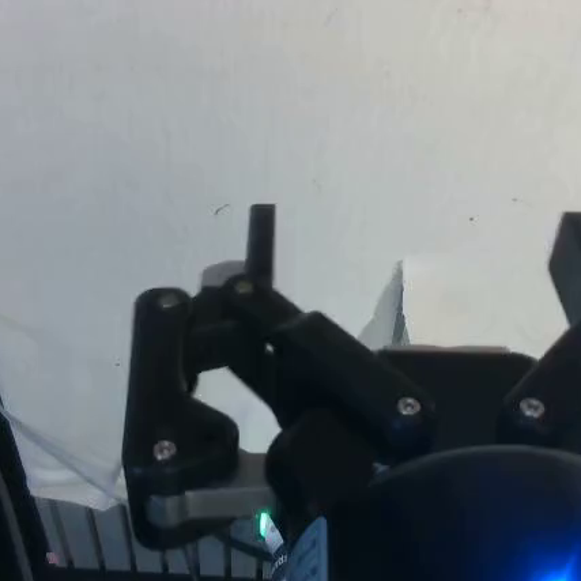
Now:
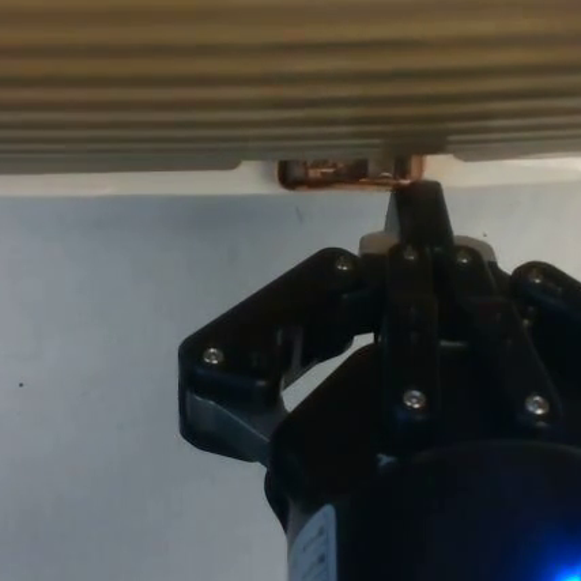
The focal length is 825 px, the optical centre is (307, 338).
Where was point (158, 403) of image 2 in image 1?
out of view
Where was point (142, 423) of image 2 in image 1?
out of view
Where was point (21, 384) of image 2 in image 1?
out of view
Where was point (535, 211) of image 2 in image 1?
out of view
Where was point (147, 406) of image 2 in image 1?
out of view
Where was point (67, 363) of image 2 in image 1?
out of view
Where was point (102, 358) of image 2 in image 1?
out of view
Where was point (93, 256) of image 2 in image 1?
out of view
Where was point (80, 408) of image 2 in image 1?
out of view
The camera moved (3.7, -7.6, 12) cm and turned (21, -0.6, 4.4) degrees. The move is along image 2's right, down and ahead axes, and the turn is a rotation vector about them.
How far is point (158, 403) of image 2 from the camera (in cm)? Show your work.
Same point in image 1: out of view, so can't triangulate
Depth ≈ 44.6 cm
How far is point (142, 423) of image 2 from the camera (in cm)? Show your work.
Same point in image 1: out of view, so can't triangulate
Depth ≈ 45.2 cm
